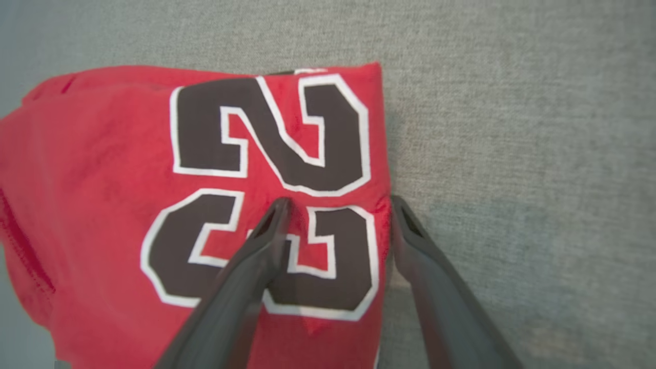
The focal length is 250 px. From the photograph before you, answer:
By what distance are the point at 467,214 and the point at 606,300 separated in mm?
47

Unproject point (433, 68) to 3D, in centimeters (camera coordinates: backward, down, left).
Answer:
(-9.4, -4.4, -4.0)

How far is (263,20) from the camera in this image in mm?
129

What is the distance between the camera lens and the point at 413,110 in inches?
3.75

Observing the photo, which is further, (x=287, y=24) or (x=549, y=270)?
(x=287, y=24)

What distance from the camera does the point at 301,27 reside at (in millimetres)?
119

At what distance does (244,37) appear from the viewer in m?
0.132

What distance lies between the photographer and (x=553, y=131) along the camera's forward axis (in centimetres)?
7.9

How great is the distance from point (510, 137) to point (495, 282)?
4.9 cm

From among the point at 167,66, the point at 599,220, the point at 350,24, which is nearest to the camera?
the point at 599,220

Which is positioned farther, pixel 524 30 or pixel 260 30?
pixel 260 30

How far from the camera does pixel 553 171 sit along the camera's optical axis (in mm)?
78

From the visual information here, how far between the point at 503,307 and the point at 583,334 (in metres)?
0.024

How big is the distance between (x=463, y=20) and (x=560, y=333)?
0.367 ft

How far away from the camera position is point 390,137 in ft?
0.320

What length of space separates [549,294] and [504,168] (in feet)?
0.139

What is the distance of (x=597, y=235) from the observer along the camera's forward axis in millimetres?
73

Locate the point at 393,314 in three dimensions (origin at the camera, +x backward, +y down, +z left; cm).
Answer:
(-9.5, 5.0, -2.5)

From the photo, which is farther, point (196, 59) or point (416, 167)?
point (196, 59)

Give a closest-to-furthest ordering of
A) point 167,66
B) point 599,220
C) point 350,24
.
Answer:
1. point 599,220
2. point 350,24
3. point 167,66

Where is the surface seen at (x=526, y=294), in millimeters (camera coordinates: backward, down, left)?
(-79, 36, -64)

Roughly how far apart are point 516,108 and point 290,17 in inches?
4.20

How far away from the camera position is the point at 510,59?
0.280ft
